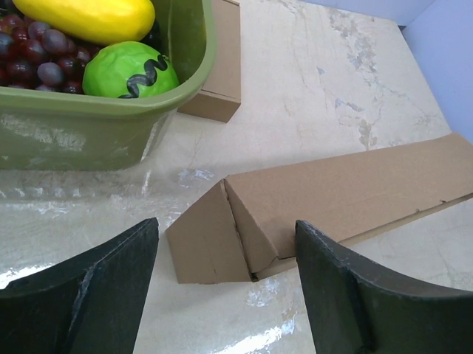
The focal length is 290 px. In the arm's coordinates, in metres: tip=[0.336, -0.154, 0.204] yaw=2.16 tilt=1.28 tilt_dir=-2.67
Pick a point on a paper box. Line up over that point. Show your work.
Paper box: at (233, 236)
Going straight down, the gripper lands at: (167, 268)
Gap right in the image ≈ 0.014 m
Gap up in the image ≈ 0.001 m
Image right, in the arm's axes = (cos(yaw), sin(yaw)) = (cos(2.16), sin(2.16)) = (-0.556, 0.831)
Image up, in the arm's axes = (-sin(yaw), cos(yaw)) = (-0.831, -0.556)
Move = gap right × image right + gap up × image up = 0.014 × (-0.556, 0.831) + 0.001 × (-0.831, -0.556) = (-0.009, 0.011) m
Goal = tip + move = (0.336, -0.154) + (-0.009, 0.011) = (0.327, -0.143) m
Distance to move = √((-0.009)² + 0.011²) = 0.014 m
Lined up before the move (within 0.02 m)? 0.014 < 0.02, so yes
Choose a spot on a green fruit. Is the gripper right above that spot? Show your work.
Green fruit: at (127, 70)
Going straight down, the gripper lands at: (167, 268)
Gap right in the image ≈ -0.066 m
Gap up in the image ≈ 0.132 m
Image right, in the arm's axes = (cos(yaw), sin(yaw)) = (cos(2.16), sin(2.16)) = (-0.556, 0.831)
Image up, in the arm's axes = (-sin(yaw), cos(yaw)) = (-0.831, -0.556)
Move = gap right × image right + gap up × image up = -0.066 × (-0.556, 0.831) + 0.132 × (-0.831, -0.556) = (-0.073, -0.128) m
Goal = tip + move = (0.336, -0.154) + (-0.073, -0.128) = (0.263, -0.282) m
Distance to move = √((-0.073)² + (-0.128)²) = 0.147 m
Lined up (within 0.02 m)? 0.147 ≥ 0.02, so no
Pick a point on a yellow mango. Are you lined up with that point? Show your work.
Yellow mango: at (104, 22)
Going straight down, the gripper lands at: (167, 268)
Gap right in the image ≈ -0.096 m
Gap up in the image ≈ 0.204 m
Image right, in the arm's axes = (cos(yaw), sin(yaw)) = (cos(2.16), sin(2.16)) = (-0.556, 0.831)
Image up, in the arm's axes = (-sin(yaw), cos(yaw)) = (-0.831, -0.556)
Move = gap right × image right + gap up × image up = -0.096 × (-0.556, 0.831) + 0.204 × (-0.831, -0.556) = (-0.116, -0.193) m
Goal = tip + move = (0.336, -0.154) + (-0.116, -0.193) = (0.220, -0.347) m
Distance to move = √((-0.116)² + (-0.193)²) = 0.225 m
Lined up (within 0.02 m)? 0.225 ≥ 0.02, so no
